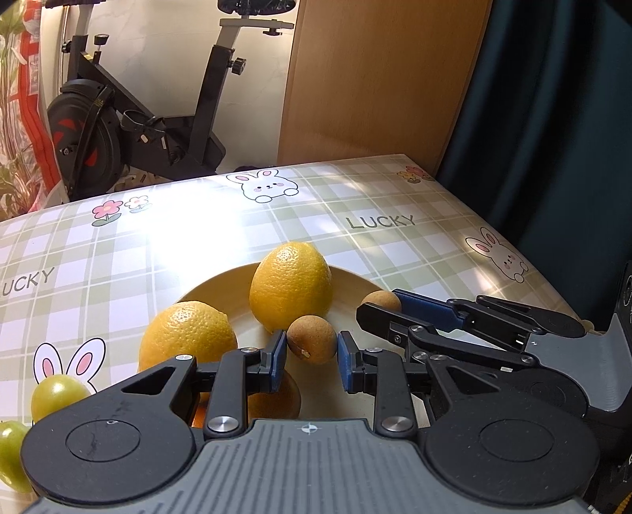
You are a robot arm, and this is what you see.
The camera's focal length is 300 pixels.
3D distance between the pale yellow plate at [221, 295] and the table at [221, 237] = 8.7 centimeters
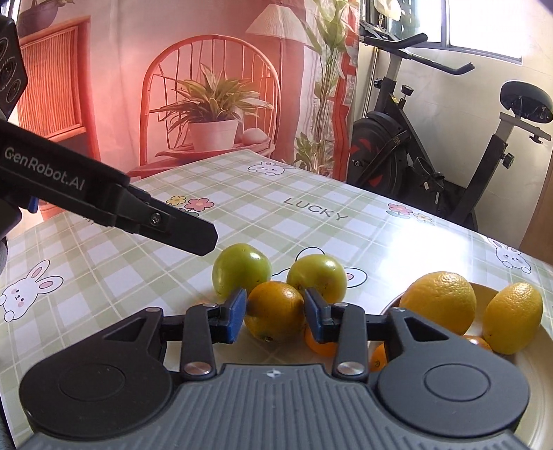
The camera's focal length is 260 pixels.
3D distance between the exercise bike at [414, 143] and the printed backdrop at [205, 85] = 81.4 centimeters
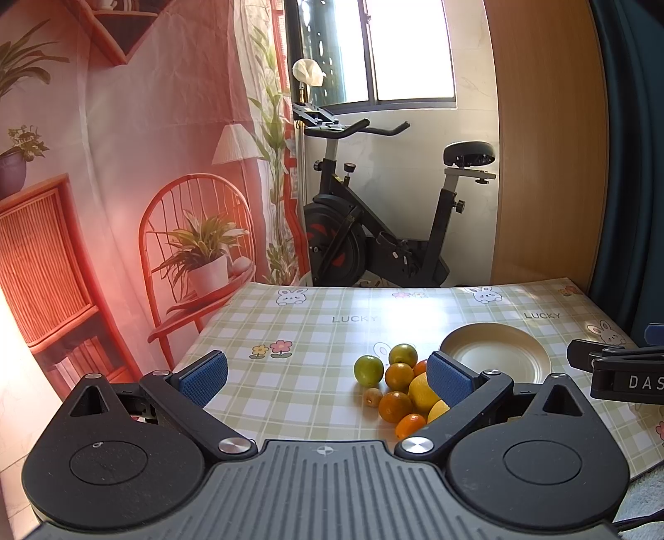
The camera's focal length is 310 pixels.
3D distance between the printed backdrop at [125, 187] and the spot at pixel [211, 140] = 30.4 centimeters
